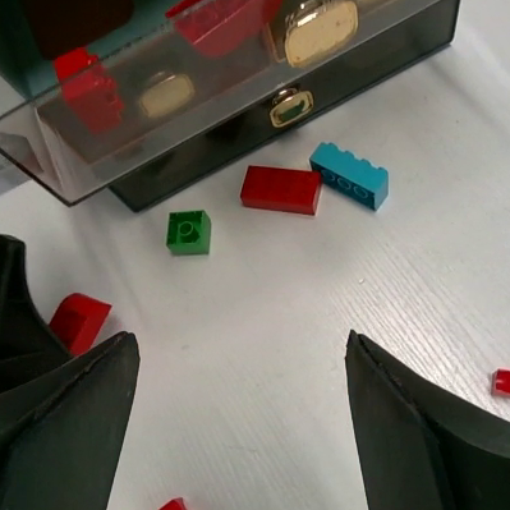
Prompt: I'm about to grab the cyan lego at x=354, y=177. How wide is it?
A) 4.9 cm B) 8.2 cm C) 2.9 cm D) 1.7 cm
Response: C) 2.9 cm

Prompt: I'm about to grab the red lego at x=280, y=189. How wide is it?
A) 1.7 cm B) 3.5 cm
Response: B) 3.5 cm

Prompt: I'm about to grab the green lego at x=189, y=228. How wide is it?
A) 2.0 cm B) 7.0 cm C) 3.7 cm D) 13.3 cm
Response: C) 3.7 cm

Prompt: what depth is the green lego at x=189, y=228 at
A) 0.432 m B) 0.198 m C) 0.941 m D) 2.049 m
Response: A) 0.432 m

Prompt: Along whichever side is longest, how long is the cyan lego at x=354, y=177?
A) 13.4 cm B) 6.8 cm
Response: B) 6.8 cm

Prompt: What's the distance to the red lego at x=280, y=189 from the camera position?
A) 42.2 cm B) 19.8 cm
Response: A) 42.2 cm

